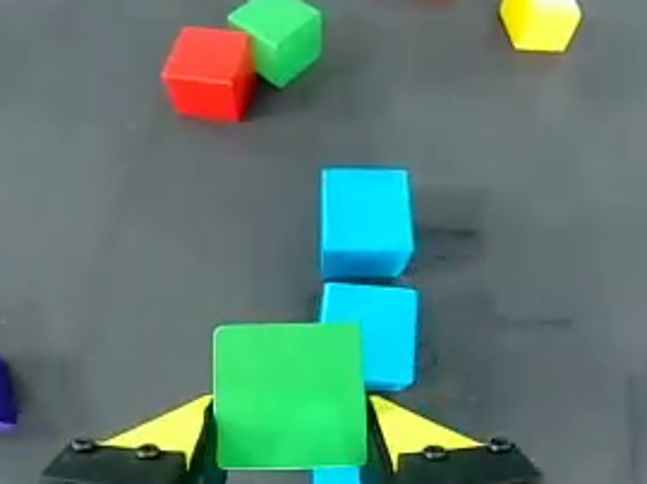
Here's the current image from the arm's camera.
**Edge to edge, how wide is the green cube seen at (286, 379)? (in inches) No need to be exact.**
roughly 1 in

